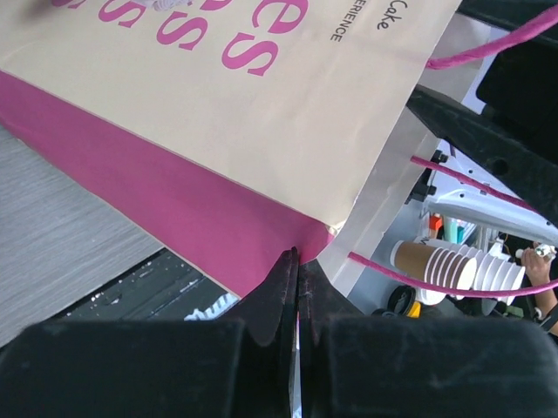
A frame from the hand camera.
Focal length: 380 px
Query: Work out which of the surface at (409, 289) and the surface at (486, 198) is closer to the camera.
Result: the surface at (486, 198)
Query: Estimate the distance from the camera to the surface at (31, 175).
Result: 31.4 cm
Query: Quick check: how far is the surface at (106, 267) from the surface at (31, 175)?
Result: 11.1 cm
